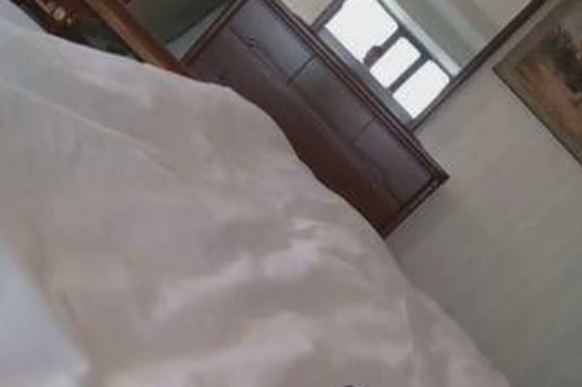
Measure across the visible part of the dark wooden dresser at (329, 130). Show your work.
True size ≈ 111.6 cm
Edges: (219, 20), (411, 211)
Size in the image = sqrt((411 - 219)^2 + (211 - 20)^2) = 271 px
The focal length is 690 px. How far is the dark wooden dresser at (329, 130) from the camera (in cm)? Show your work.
Distance = focal length * true size / size in the image = 690 * 111.6 / 271 = 284.1 cm
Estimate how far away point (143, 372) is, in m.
0.323
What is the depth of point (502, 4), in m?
3.117
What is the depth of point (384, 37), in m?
3.203
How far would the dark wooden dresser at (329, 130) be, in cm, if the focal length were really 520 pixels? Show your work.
Distance = focal length * true size / size in the image = 520 * 111.6 / 271 = 214.1 cm
